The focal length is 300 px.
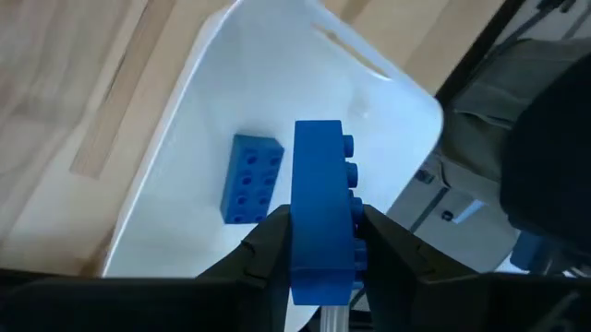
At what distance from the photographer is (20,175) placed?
17.2cm

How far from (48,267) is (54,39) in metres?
0.154

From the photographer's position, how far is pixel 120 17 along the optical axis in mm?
156

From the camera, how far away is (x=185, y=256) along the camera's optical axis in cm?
24.7

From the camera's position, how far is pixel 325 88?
223 millimetres

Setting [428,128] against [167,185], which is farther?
[167,185]

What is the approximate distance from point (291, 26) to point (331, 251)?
15.9 centimetres

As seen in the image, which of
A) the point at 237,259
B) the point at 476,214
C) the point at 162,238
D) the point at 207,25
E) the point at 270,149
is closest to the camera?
the point at 237,259

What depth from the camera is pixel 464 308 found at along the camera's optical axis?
0.148 ft

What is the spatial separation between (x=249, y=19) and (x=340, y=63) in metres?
0.072

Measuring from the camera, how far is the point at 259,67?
197mm

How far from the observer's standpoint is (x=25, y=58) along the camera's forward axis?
14.9cm

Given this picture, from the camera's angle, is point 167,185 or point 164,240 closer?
point 167,185

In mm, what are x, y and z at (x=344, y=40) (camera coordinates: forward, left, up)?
(212, -34, 91)

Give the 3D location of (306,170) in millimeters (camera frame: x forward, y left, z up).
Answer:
(104, -3, 0)

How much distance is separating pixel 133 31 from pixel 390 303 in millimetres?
178

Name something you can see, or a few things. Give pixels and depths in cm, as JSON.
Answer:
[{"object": "blue brick", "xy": [318, 184], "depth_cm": 10.0}]

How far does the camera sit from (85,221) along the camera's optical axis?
7.89 inches
